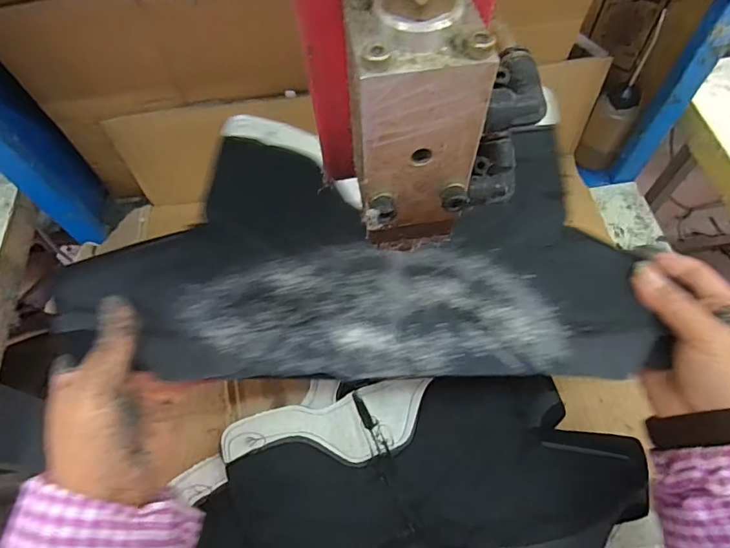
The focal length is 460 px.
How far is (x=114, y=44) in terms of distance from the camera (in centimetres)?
40.4

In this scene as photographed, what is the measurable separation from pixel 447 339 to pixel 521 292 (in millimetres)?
58

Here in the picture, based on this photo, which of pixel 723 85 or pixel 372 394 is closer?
pixel 372 394

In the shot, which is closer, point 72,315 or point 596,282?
point 72,315

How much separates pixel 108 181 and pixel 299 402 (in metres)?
0.356

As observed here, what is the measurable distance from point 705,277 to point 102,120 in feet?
1.807

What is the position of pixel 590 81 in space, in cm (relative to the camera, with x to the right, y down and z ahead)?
(24.1, -20.7, 49.6)

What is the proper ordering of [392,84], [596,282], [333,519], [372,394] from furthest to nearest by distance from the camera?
1. [372,394]
2. [333,519]
3. [596,282]
4. [392,84]

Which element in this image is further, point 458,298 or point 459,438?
point 459,438

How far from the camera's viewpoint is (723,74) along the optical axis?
1.779 ft

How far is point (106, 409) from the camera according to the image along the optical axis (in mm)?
259

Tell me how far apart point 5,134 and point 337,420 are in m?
0.375

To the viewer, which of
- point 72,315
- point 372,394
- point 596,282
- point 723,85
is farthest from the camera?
point 723,85

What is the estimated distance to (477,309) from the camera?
29.8 centimetres

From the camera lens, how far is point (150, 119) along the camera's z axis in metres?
0.478

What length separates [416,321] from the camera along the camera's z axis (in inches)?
11.69

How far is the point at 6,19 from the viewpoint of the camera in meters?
0.369

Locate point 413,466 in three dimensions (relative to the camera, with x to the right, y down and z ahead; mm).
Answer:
(40, 162, 389)

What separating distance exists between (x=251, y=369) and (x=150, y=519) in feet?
0.341

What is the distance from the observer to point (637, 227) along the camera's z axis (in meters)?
0.535

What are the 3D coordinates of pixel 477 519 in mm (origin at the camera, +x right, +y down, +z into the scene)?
(92, 201, 378)

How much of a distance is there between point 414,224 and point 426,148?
0.127 feet

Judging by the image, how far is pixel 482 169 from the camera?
6.82 inches
